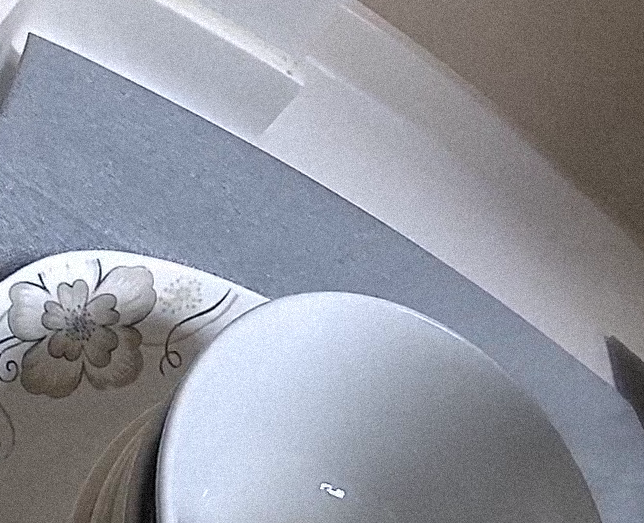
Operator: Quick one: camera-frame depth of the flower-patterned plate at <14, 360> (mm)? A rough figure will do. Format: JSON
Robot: {"value_mm": 193}
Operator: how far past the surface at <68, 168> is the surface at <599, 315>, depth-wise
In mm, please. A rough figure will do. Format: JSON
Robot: {"value_mm": 327}
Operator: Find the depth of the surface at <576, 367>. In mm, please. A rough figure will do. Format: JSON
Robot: {"value_mm": 499}
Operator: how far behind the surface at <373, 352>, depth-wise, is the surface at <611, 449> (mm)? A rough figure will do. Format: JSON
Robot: {"value_mm": 300}
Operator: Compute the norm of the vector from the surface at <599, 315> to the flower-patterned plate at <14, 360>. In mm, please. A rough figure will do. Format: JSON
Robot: {"value_mm": 531}
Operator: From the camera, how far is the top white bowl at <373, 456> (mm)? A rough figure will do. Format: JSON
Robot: {"value_mm": 188}
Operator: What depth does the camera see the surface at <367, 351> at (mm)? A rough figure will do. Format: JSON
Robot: {"value_mm": 176}
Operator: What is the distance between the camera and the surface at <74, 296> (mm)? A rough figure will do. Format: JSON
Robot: {"value_mm": 213}
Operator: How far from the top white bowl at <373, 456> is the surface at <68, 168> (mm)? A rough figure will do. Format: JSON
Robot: {"value_mm": 172}
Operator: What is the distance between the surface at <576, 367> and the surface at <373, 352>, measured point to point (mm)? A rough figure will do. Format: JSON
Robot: {"value_mm": 371}
